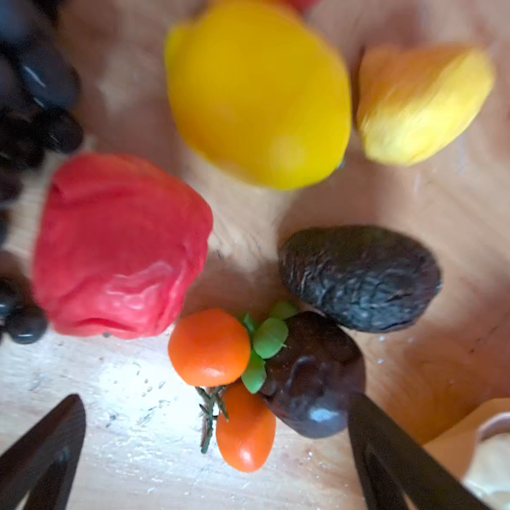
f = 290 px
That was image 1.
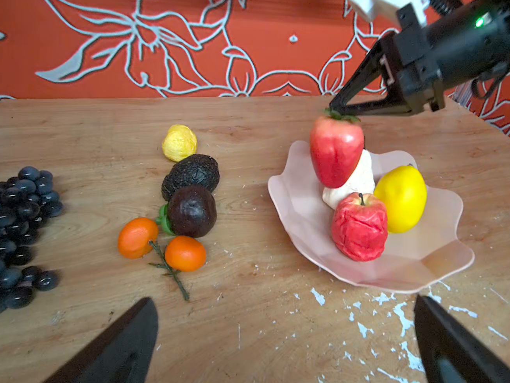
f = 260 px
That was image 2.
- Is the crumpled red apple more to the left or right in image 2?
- right
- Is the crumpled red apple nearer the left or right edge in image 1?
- left
